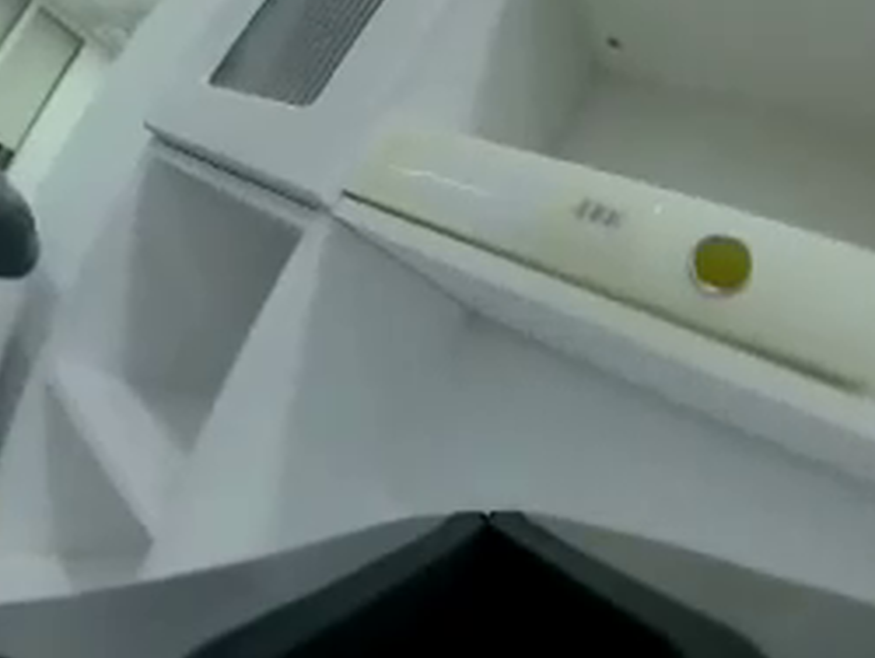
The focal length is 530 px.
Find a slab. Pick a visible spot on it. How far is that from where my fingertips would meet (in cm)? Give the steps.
Where the fingertips would meet: pixel (447, 510), depth ≈ 10.7 cm
Slab: pixel (670, 253), depth ≈ 23.1 cm
Ahead = object depth - fingertip depth = 23.1 - 10.7 = 12.4 cm
Right of the fingertips ≈ 9.3 cm
Down from the fingertips ≈ -5.7 cm
Distance = √(ahead² + right² + down²) = √(12.4² + 9.3² + (-5.7)²) = 16.5 cm
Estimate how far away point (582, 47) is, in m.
0.53
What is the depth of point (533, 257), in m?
0.26
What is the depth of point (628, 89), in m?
0.55
